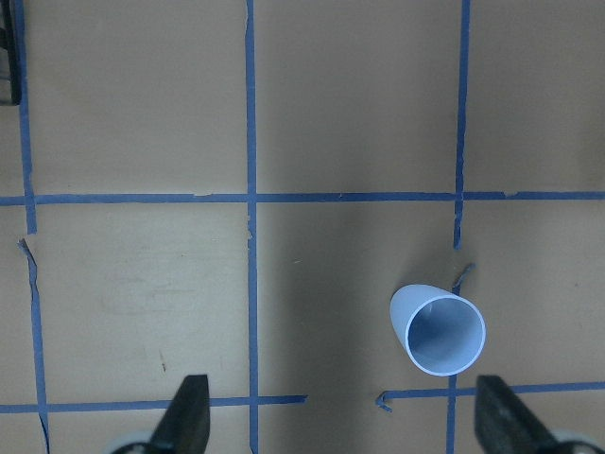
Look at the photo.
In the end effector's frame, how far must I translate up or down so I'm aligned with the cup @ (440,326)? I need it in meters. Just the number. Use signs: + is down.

0.090

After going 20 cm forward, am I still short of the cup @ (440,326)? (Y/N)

Y.

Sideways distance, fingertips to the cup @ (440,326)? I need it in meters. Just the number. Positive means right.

0.141

